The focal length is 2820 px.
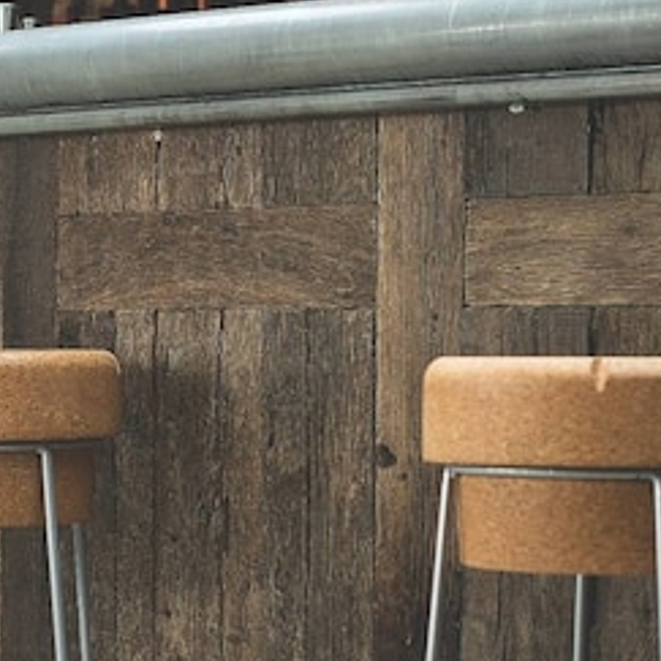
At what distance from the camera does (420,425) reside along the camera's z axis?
317cm

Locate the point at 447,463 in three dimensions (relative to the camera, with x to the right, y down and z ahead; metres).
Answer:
(0.11, 0.12, 2.58)

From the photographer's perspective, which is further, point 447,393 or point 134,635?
point 134,635

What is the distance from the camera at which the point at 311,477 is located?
327 cm

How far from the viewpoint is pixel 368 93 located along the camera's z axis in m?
3.15

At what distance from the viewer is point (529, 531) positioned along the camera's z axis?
8.35ft

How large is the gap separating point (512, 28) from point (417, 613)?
2.20 ft

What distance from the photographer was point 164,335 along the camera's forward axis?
3438 millimetres

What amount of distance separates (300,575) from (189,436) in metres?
0.24

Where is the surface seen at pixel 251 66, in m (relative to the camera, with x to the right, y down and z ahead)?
(-0.09, -0.30, 3.20)

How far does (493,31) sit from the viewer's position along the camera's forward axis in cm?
297

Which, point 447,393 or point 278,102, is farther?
point 278,102

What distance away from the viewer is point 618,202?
9.72 ft

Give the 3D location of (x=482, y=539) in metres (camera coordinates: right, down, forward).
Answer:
(0.14, 0.19, 2.59)

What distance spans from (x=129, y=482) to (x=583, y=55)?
893 millimetres

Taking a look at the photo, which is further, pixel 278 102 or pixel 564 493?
pixel 278 102

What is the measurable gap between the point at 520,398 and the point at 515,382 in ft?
0.05

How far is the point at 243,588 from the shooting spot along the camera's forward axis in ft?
11.0

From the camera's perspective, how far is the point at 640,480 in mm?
2513

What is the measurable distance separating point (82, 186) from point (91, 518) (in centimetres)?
46

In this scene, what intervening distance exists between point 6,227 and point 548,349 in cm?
90
